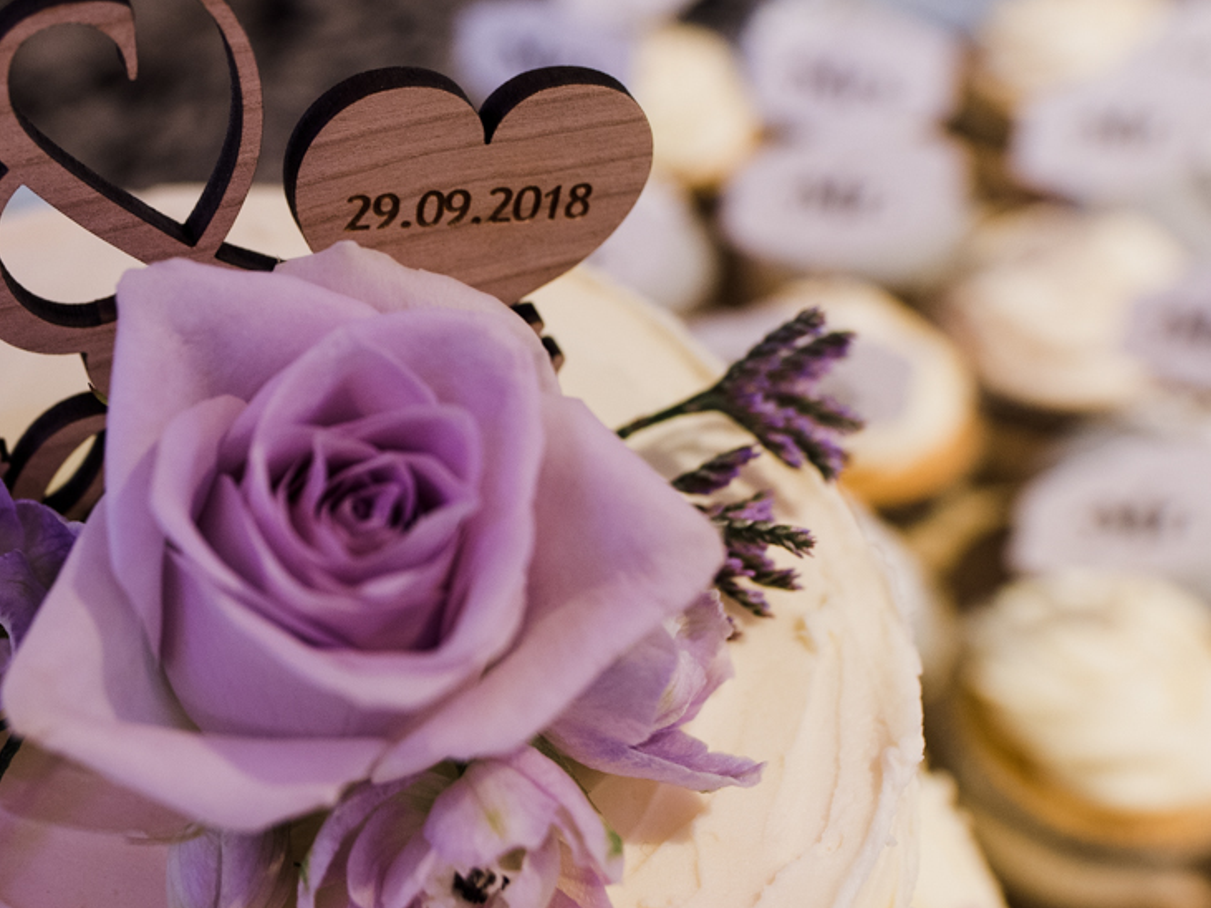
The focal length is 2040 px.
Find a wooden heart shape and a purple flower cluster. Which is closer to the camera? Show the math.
Wooden heart shape: pixel (469, 171), depth ≈ 20.1 cm
Purple flower cluster: pixel (297, 628), depth ≈ 16.6 cm
Depths: 16.6 < 20.1
Answer: purple flower cluster
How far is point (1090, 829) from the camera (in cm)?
40.7
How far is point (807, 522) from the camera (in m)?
0.236
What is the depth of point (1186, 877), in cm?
41.3
